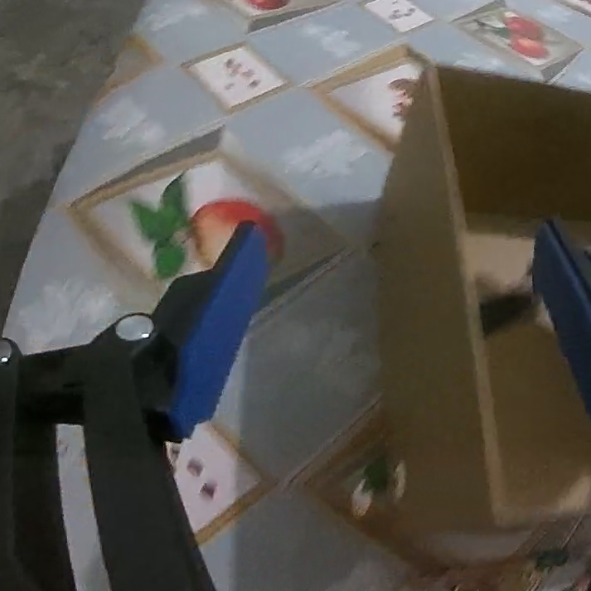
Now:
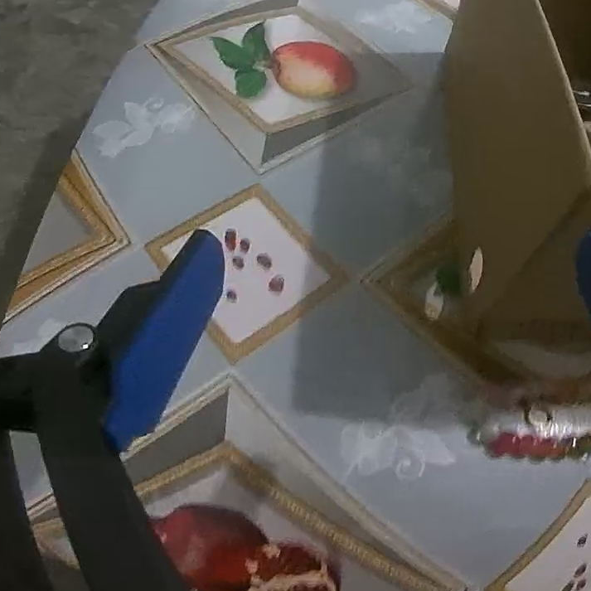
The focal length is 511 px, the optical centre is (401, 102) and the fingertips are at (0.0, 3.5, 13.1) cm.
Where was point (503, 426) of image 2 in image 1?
out of view
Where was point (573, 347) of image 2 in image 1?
[498, 532]
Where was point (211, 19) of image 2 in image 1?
[129, 172]
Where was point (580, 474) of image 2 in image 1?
out of view
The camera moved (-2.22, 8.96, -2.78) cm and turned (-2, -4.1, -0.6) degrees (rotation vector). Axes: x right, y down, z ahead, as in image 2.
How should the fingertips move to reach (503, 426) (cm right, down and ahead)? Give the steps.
Same point in image 1: out of view, so can't triangulate
Depth by eye ~ 18.1 cm
Right of the camera ~ 4.3 cm
Down from the camera ~ 13.7 cm
From the fingertips = (right, down, depth) - fingertips = (4.3, 13.7, 18.1) - (0.0, 3.5, 13.1) = (4.3, 10.2, 5.0) cm
Between the fingers? no
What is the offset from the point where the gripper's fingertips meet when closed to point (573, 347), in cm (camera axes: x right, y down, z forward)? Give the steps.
Same point in image 1: (498, 532)
Lens distortion: too large to triangulate
Depth by eye ~ 21.6 cm
Right of the camera ~ 8.3 cm
Down from the camera ~ 11.9 cm
From the fingertips = (right, down, depth) - fingertips = (8.3, 11.9, 21.6) - (0.0, 3.5, 13.1) = (8.3, 8.4, 8.5) cm
Between the fingers? no
